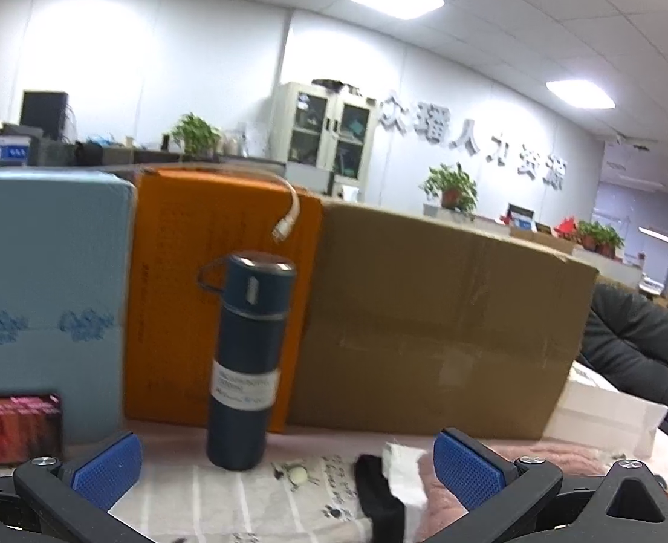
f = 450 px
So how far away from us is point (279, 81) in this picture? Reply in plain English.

12.5 feet or so.

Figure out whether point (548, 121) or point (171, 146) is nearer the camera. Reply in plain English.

Point (171, 146) is closer.

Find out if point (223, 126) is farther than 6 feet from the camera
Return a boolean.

True

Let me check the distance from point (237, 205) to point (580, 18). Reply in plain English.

Best guess: 10.7 feet.

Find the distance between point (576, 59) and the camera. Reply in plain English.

It's roughly 10.5 feet from the lens.

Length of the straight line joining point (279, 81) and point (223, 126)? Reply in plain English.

Best guess: 2.2 feet.

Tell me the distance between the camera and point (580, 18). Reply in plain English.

Somewhere near 8.1 feet.

